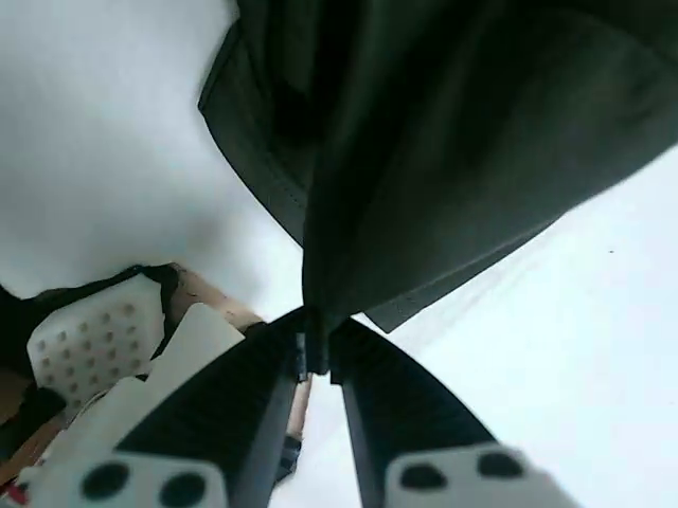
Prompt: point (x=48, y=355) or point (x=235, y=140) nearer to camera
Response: Point (x=235, y=140)

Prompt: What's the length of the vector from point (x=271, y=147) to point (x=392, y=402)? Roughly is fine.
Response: Around 10 cm

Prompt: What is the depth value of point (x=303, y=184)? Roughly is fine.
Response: Around 17 cm

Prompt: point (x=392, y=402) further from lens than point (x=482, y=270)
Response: No

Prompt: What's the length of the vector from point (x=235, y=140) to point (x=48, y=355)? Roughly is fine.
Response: Around 12 cm

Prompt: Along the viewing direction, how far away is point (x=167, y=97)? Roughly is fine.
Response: Around 16 cm

